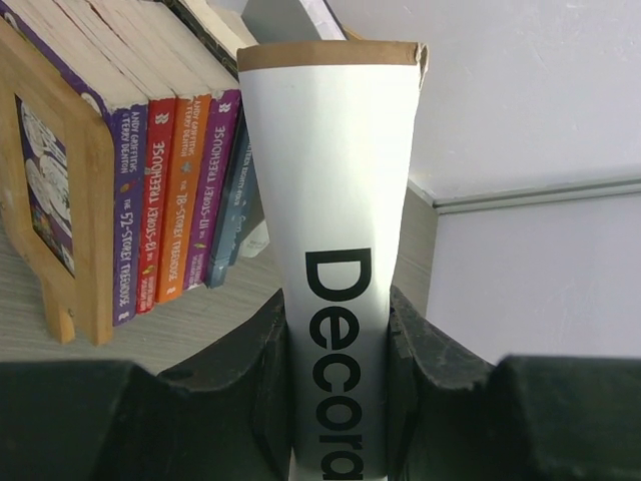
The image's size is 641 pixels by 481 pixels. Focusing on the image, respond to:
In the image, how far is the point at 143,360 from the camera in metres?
0.48

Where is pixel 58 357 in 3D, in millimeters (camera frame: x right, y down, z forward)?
(-249, 111, 422)

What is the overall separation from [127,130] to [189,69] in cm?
6.5

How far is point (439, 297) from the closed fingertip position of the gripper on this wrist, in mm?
836

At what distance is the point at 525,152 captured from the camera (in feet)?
2.43

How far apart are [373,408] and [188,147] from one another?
21.9 cm

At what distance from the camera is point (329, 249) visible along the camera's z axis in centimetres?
10.2

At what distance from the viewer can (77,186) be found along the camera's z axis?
255mm

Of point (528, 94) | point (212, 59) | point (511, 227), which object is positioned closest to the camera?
point (212, 59)

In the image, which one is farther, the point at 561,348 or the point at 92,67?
the point at 561,348

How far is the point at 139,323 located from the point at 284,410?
41.4cm

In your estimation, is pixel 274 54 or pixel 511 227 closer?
pixel 274 54

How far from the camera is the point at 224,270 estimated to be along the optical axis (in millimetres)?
397

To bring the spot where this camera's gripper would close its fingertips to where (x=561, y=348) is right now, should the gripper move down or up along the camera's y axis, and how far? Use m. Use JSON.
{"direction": "down", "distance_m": 0.173}

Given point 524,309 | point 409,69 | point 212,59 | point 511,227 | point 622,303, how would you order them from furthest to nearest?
point 511,227, point 524,309, point 622,303, point 212,59, point 409,69

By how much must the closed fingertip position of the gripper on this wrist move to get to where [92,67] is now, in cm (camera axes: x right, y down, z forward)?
(-12.9, -11.2, 9.0)

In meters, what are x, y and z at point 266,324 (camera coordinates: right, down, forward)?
(-0.013, 0.021, 0.108)

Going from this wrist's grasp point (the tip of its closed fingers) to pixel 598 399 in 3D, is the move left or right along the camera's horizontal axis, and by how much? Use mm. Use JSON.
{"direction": "right", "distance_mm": 16}

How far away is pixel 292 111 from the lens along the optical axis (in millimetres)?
92

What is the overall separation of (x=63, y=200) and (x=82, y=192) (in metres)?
0.07

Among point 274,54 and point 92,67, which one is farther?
point 92,67

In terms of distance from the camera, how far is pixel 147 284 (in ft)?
1.13

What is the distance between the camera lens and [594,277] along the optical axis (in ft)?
2.45

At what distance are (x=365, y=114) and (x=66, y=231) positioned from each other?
0.31 m

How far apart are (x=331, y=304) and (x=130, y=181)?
199mm

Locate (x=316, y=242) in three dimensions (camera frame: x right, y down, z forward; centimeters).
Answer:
(-0.1, 0.0, 10.2)

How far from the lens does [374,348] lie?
4.34 inches
